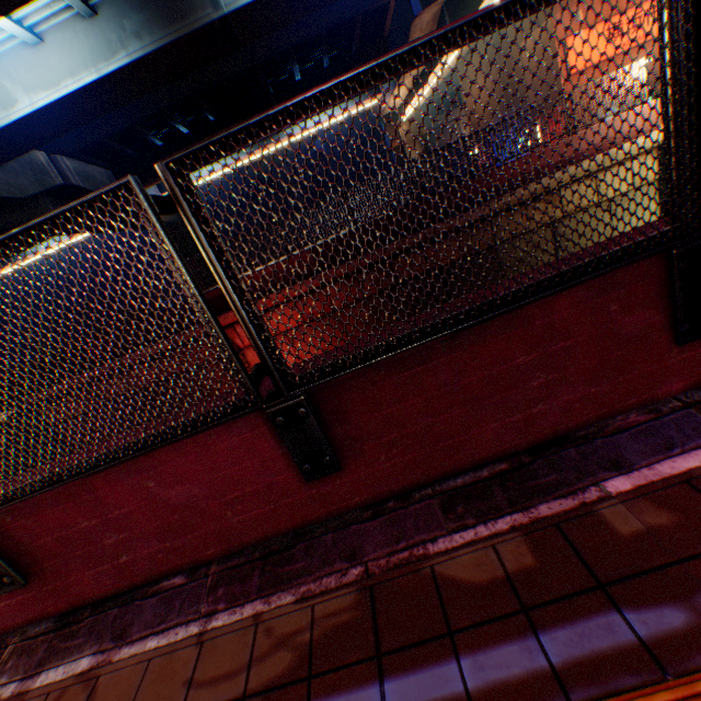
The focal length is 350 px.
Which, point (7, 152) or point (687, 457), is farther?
point (7, 152)

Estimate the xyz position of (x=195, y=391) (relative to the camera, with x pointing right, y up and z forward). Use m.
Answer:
(-6.00, -1.59, 13.57)

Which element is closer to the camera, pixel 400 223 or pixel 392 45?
pixel 400 223

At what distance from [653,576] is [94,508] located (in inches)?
120

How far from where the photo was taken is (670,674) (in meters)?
1.23

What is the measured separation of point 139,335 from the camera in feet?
42.1

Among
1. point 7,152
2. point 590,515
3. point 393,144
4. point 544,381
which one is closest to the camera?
point 590,515

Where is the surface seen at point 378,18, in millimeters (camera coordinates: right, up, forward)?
(1422, 16924, 17844)

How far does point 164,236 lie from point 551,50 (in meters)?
23.8

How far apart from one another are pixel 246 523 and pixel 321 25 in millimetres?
21398

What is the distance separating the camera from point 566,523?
71.6 inches

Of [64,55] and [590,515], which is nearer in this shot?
[590,515]

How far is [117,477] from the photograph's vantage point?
219 centimetres

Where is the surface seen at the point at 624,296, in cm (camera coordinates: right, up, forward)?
(153, 30, 195)

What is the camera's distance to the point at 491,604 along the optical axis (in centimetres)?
163

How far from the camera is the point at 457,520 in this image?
2.05 m

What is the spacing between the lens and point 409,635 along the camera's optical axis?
164cm

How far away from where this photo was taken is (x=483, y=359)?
6.70 feet

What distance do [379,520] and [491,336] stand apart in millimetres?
1337

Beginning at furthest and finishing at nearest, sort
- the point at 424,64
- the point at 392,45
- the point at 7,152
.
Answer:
the point at 392,45 > the point at 7,152 > the point at 424,64

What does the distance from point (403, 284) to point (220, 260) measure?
37.3 feet

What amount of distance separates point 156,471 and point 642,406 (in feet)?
10.1

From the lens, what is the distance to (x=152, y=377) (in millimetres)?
13234
